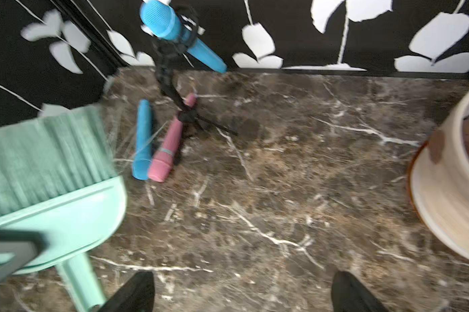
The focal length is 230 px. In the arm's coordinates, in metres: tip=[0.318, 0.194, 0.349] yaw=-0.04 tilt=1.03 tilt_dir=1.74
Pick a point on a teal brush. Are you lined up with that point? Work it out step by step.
Teal brush: pixel (26, 176)
Going straight down, the gripper lands at: (305, 291)
Offset right in the image ≈ -0.179 m
Offset up in the image ≈ 0.067 m
Image right, in the arm's axes = (cos(yaw), sin(yaw)) = (cos(-0.04), sin(-0.04)) = (0.999, -0.040)
Image up, in the arm's axes = (-sin(yaw), cos(yaw)) = (0.040, 0.999)
Move = offset right · image right + offset up · image up = -0.179 · (0.999, -0.040) + 0.067 · (0.040, 0.999) = (-0.176, 0.074) m
Goal = tip + move = (0.318, 0.194) + (-0.176, 0.074) = (0.142, 0.268) m
Length of the move = √((-0.176)² + 0.074²) = 0.191 m
Lined up (within 0.02 m)? 0.191 ≥ 0.02, so no
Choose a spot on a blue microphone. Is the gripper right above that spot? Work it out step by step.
Blue microphone: pixel (158, 16)
Going straight down, the gripper lands at: (305, 291)
Offset right in the image ≈ -0.158 m
Offset up in the image ≈ 0.347 m
Image right, in the arm's axes = (cos(yaw), sin(yaw)) = (cos(-0.04), sin(-0.04)) = (0.999, -0.040)
Image up, in the arm's axes = (-sin(yaw), cos(yaw)) = (0.040, 0.999)
Move = offset right · image right + offset up · image up = -0.158 · (0.999, -0.040) + 0.347 · (0.040, 0.999) = (-0.144, 0.353) m
Goal = tip + move = (0.318, 0.194) + (-0.144, 0.353) = (0.174, 0.547) m
Length of the move = √((-0.144)² + 0.353²) = 0.381 m
Lined up (within 0.02 m)? 0.381 ≥ 0.02, so no
